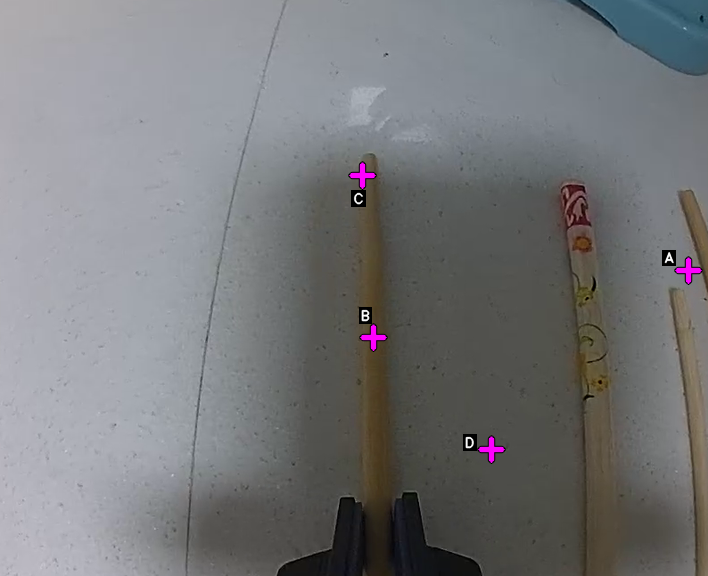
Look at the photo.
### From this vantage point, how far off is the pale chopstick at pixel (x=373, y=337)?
14.1 centimetres

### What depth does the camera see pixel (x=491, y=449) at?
12.7 centimetres

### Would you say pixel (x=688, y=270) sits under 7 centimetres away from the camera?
nope

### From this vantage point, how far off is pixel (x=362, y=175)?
16.0 centimetres

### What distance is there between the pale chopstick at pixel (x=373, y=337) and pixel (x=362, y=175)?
5.0 centimetres

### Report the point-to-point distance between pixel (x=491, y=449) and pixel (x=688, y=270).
8.2 centimetres

